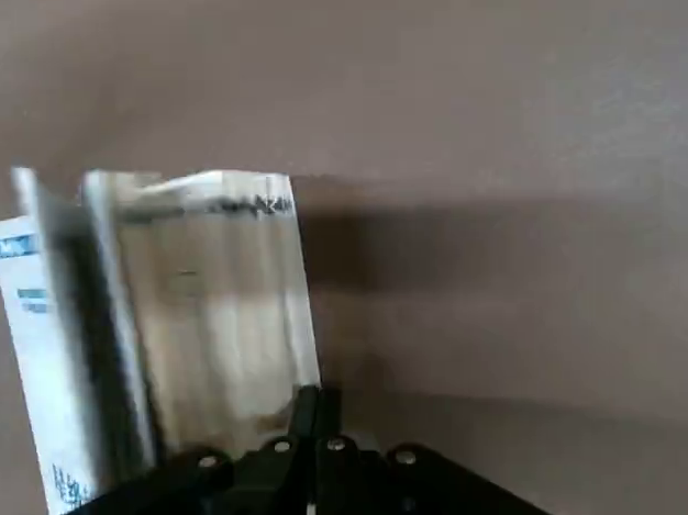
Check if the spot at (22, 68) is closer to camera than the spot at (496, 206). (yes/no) no
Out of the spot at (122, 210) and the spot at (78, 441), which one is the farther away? the spot at (78, 441)
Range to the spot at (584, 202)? 0.122 m
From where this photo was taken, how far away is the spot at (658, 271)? 0.117 m
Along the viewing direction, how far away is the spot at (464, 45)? 0.128 m
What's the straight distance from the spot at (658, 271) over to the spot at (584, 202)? 0.027 m
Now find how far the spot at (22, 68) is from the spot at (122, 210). 0.137 m
